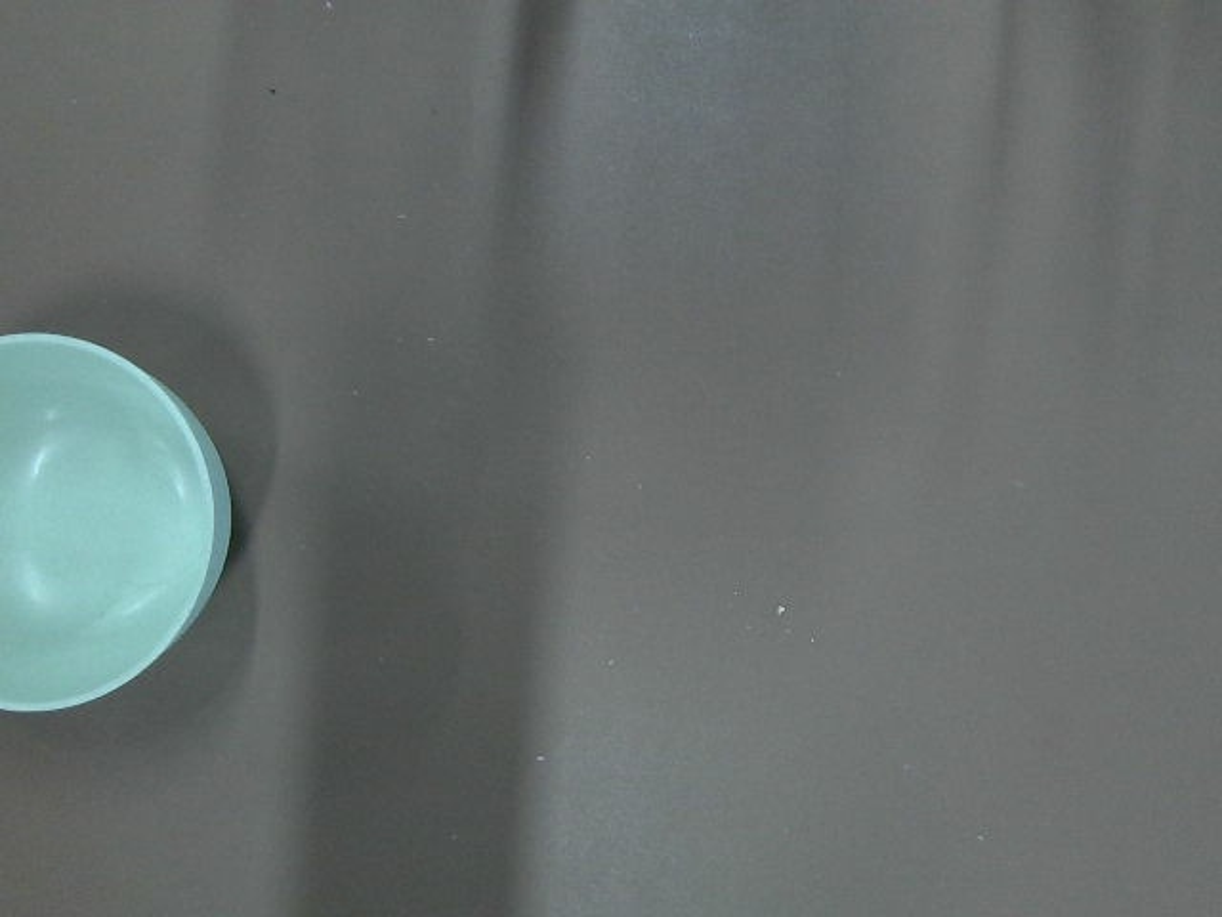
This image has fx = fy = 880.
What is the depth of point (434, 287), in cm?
36.9
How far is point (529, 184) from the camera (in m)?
0.37
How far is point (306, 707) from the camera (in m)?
0.36
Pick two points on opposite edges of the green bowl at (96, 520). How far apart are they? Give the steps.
Physical size ≈ 12.1 cm
Edges: (115, 354), (115, 690)
Size in pixels = 690 − 354 = 336 px
